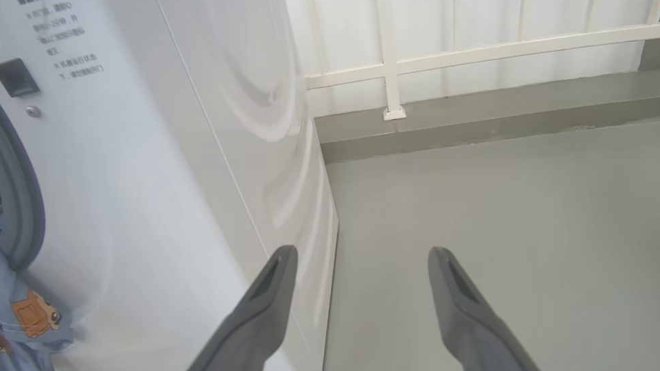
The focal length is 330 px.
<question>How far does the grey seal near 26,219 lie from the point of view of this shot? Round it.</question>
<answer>around 29 centimetres</answer>
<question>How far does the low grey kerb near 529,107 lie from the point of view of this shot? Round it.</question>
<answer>around 100 centimetres</answer>
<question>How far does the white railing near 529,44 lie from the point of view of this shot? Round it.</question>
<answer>around 99 centimetres</answer>
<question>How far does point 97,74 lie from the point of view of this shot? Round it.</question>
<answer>around 21 centimetres</answer>
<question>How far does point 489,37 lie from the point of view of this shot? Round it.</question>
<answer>around 105 centimetres</answer>
